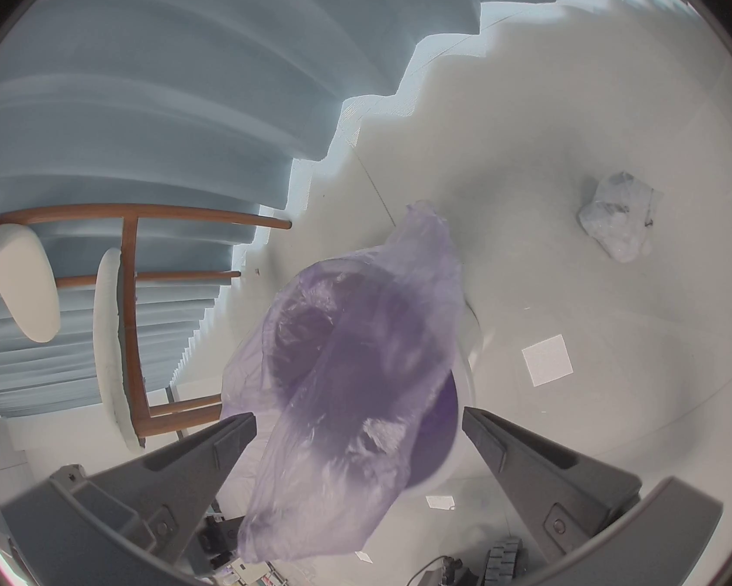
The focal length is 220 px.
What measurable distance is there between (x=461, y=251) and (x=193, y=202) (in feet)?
1.887

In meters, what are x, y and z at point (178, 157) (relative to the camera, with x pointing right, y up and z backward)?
(-0.363, 0.271, -0.319)

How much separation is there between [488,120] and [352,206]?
12.47 inches

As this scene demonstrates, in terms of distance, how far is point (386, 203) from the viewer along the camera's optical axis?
434 mm

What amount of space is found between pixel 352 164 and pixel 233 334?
0.797 m

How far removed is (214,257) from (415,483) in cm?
83.8

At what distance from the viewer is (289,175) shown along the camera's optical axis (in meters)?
0.548

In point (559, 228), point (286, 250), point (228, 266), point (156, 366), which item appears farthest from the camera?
point (156, 366)

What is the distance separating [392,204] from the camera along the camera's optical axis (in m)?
0.427

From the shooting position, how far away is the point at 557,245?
0.267 metres

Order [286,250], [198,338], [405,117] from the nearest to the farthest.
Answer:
[405,117], [286,250], [198,338]

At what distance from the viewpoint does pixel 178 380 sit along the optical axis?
1907 millimetres

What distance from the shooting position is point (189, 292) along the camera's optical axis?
725mm

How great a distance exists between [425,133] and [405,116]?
0.073 m

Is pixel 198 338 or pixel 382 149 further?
pixel 198 338

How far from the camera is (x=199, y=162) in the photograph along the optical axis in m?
0.358

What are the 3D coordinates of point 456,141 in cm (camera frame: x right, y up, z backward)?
(16.2, 27.3, -34.6)

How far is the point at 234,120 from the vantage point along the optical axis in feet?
1.008

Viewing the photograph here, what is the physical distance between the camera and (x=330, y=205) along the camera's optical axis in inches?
20.58

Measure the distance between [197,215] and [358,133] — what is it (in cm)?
40.6

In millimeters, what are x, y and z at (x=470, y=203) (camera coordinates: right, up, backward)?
(173, 150, -341)

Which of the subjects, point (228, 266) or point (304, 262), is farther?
point (228, 266)
